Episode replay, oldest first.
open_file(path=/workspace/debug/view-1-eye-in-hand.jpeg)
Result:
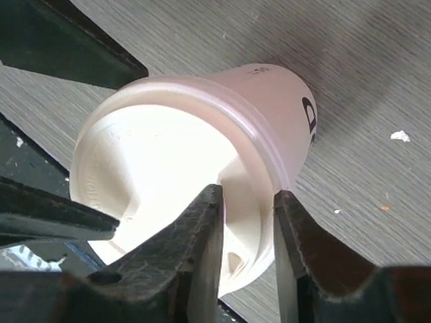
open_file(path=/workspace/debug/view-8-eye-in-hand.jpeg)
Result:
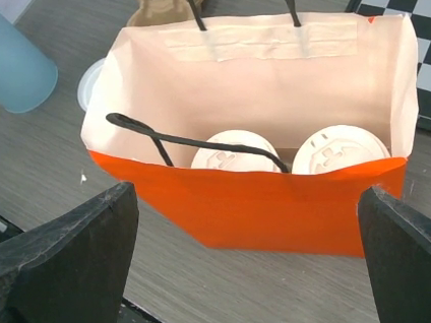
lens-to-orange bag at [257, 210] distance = 341 millimetres
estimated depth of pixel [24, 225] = 632 millimetres
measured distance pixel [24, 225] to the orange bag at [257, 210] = 416 millimetres
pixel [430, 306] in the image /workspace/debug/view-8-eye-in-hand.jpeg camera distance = 89 millimetres
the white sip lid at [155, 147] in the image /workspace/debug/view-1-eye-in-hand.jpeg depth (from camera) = 154 millimetres
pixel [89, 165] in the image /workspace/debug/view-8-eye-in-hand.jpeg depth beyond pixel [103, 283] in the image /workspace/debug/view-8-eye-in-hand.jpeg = 516 millimetres
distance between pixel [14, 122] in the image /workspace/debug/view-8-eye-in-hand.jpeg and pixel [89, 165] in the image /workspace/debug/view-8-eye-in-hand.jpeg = 170 millimetres
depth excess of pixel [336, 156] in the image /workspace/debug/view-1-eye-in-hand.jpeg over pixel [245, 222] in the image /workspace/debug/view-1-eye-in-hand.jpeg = 107 millimetres
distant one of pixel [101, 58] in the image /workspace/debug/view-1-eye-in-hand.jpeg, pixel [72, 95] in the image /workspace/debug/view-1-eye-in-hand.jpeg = pixel [72, 95] in the image /workspace/debug/view-1-eye-in-hand.jpeg
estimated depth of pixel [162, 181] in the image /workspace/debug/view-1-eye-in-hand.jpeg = 158 millimetres
